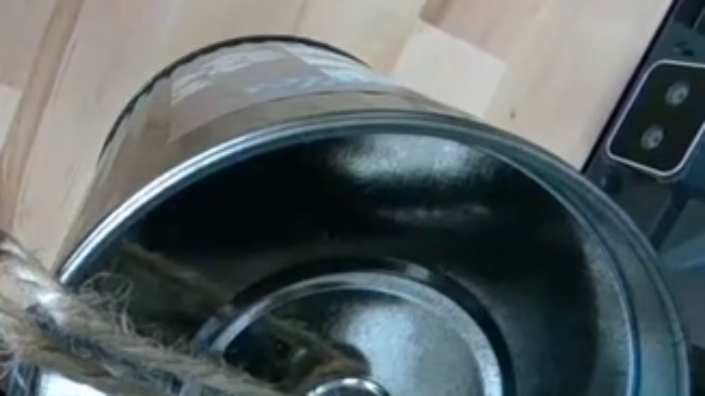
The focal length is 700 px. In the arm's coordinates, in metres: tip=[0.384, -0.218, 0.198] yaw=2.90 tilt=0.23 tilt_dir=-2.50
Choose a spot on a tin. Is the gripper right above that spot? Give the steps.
Tin: pixel (377, 223)
Spot straight below the gripper: (320, 349)
Error right in the image ≈ 0.000 m
Error up in the image ≈ 0.025 m
Image right, in the arm's axes = (cos(yaw), sin(yaw)) = (cos(2.90), sin(2.90)) = (-0.971, 0.239)
Image up, in the arm's axes = (-sin(yaw), cos(yaw)) = (-0.239, -0.971)
Move = error right × image right + error up × image up = 0.000 × (-0.971, 0.239) + 0.025 × (-0.239, -0.971) = (-0.006, -0.024) m
Goal = tip + move = (0.384, -0.218) + (-0.006, -0.024) = (0.378, -0.242) m
Distance to move = √((-0.006)² + (-0.024)²) = 0.025 m
Lined up (within 0.02 m)? 0.025 ≥ 0.02, so no
